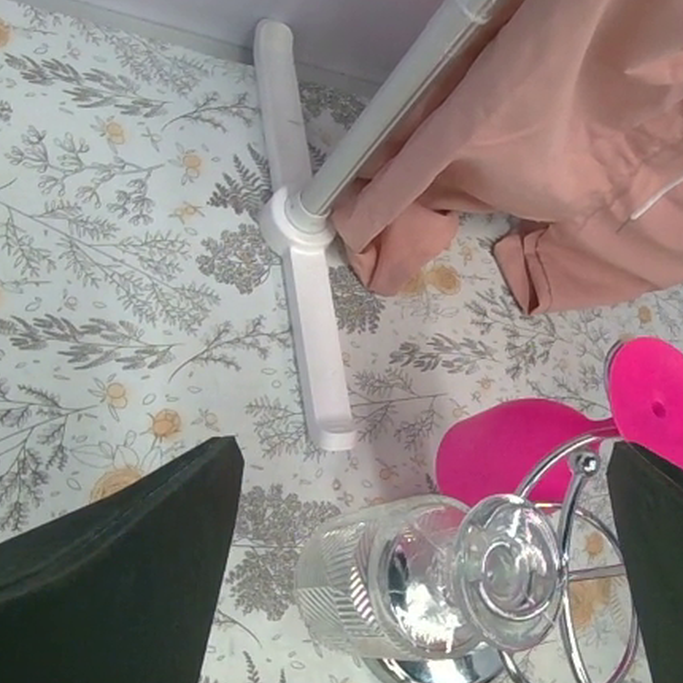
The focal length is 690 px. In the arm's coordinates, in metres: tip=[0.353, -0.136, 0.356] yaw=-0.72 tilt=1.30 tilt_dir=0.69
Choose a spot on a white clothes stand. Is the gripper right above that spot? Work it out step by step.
White clothes stand: pixel (296, 226)
Going straight down, the gripper lands at: (161, 579)
Gap right in the picture: about 0.054 m
Gap up in the picture: about 0.260 m
Picture right, in the arm's axes = (cos(yaw), sin(yaw)) = (cos(-0.72), sin(-0.72)) = (0.752, -0.659)
Picture up, in the arm's axes = (-sin(yaw), cos(yaw)) = (0.659, 0.752)
Move = gap right * picture right + gap up * picture up = 0.054 * (0.752, -0.659) + 0.260 * (0.659, 0.752) = (0.212, 0.160) m
Target = tip + move = (0.353, -0.136) + (0.212, 0.160) = (0.565, 0.024) m
Distance to move = sqrt(0.212^2 + 0.160^2) = 0.266 m
Lined up (within 0.02 m)? 0.266 >= 0.02, so no
